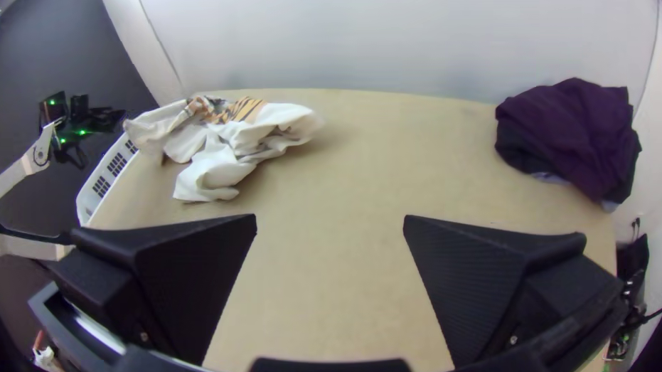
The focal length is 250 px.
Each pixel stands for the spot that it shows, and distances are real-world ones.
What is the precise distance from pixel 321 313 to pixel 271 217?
168 millimetres

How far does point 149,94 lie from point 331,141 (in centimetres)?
165.1

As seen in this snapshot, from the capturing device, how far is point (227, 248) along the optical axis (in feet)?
0.269

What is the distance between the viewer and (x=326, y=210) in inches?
14.15

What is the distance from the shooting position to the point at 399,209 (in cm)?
33.3

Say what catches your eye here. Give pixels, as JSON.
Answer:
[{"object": "shirt", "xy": [217, 156]}]

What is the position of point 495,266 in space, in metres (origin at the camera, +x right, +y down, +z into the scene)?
(0.041, 0.022, 0.049)

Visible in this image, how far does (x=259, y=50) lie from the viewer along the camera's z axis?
68.4cm

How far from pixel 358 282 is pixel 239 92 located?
2.083 ft

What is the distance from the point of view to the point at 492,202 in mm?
296

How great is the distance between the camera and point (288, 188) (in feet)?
1.313

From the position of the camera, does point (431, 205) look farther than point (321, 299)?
Yes

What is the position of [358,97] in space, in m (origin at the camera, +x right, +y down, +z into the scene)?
(0.060, -0.194, 0.508)

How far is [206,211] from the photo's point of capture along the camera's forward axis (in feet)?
1.353

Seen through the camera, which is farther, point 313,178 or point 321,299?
point 313,178

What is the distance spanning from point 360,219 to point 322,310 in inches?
5.33

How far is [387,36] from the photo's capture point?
0.500 meters

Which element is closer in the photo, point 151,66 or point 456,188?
point 456,188
